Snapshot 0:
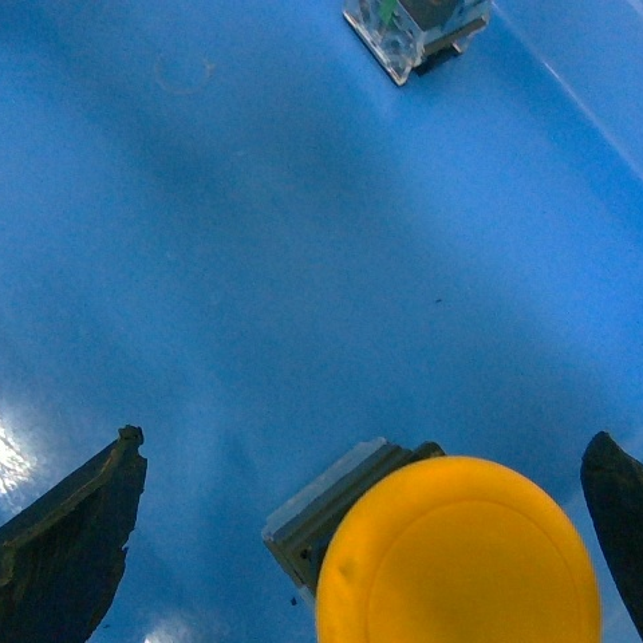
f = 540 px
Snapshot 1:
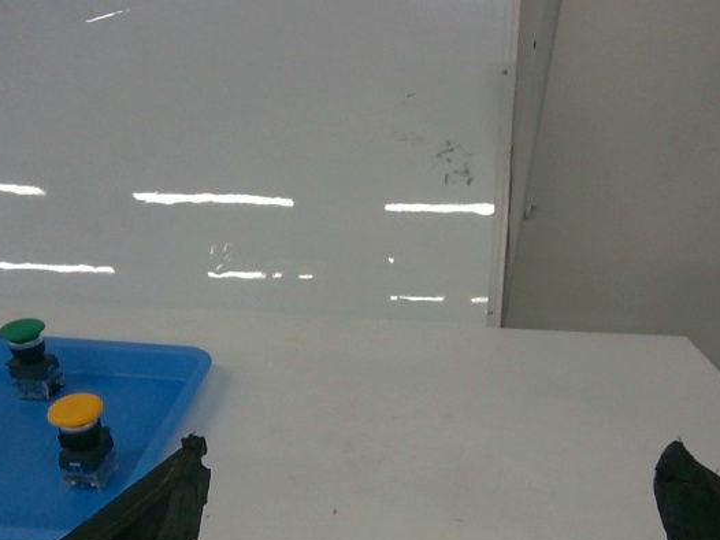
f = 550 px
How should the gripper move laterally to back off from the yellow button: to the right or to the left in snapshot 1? Right.
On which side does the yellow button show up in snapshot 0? Right.
